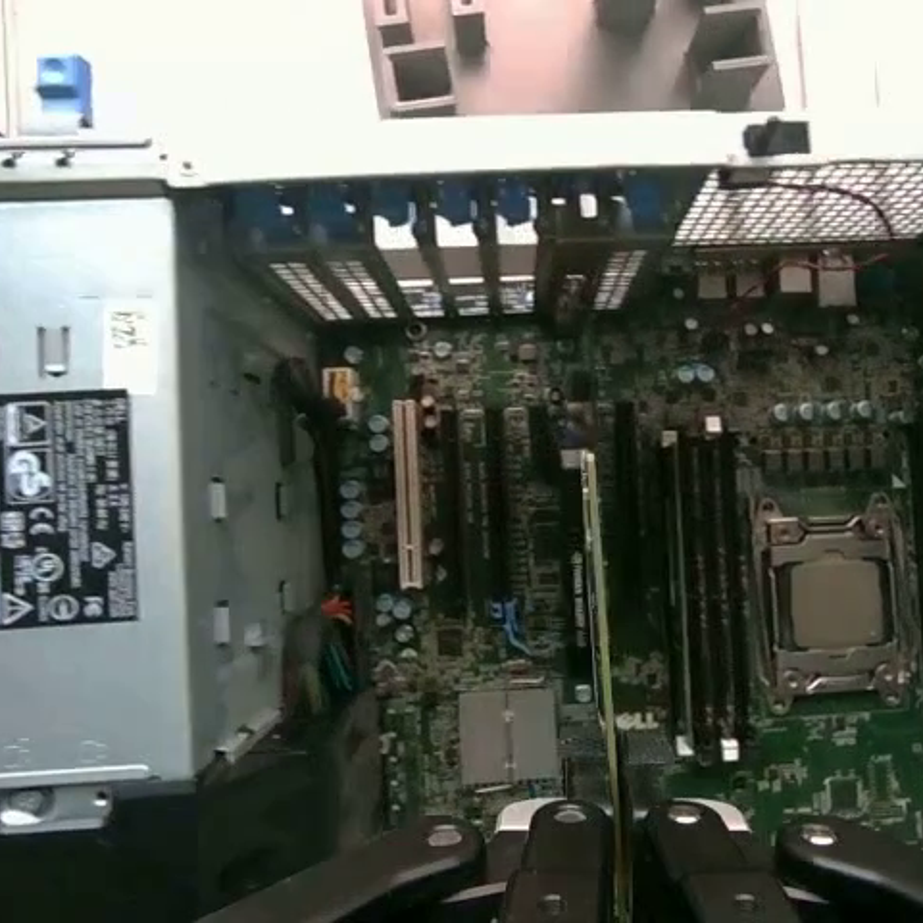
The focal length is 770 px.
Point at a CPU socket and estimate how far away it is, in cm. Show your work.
Position in the image: (829, 568)
Opposite edges: (826, 518), (836, 690)
Size in the image = √((836 − 826)² + (690 − 518)²) = 172 px
True size ≈ 8.2 cm
Distance from the camera = focal length × true size / size in the image = 770 × 8.2 / 172 = 36.7 cm
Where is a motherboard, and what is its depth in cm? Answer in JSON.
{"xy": [783, 645], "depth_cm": 36.0}
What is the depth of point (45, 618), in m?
0.21
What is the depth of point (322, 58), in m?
0.38
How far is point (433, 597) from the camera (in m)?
0.36
